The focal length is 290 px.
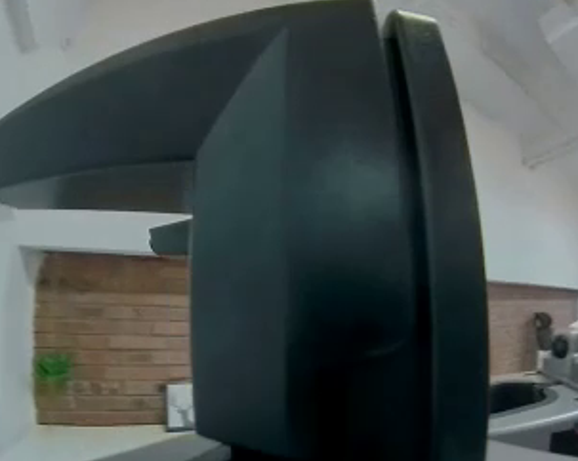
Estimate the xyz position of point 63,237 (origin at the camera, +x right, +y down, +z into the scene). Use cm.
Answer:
(-80.6, -0.1, 91.5)

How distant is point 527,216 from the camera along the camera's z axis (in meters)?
2.38

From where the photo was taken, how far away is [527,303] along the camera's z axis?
2146 mm

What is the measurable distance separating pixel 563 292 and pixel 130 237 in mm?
4349

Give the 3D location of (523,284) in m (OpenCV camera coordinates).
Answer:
(2.179, 0.443, 2.126)

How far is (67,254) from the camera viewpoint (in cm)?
103.1

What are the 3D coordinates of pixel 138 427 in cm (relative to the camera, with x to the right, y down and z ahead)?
(-60.4, 72.9, 89.2)

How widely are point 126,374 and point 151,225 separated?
1.910 ft

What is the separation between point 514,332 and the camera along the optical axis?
1.96 metres

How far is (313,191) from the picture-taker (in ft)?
0.24

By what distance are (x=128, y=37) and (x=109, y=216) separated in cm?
94.4

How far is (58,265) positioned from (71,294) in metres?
0.13

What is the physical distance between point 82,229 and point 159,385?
2.149 feet

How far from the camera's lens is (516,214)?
2.29 m

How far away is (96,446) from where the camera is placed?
0.73 metres

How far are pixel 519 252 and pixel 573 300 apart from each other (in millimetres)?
1888

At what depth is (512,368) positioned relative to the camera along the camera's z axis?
6.050 ft

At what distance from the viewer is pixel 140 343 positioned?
40.31 inches
